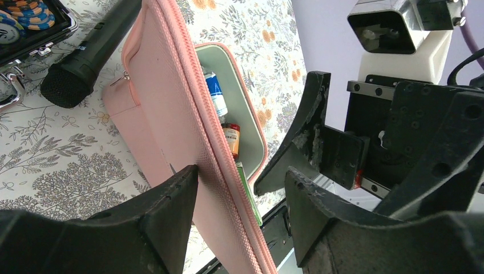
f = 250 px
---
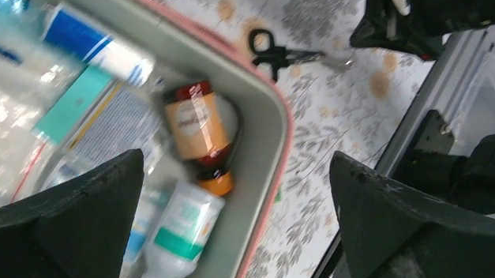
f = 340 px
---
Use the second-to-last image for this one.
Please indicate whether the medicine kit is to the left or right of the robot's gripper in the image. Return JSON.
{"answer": "left"}
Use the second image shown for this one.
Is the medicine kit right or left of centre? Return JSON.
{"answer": "left"}
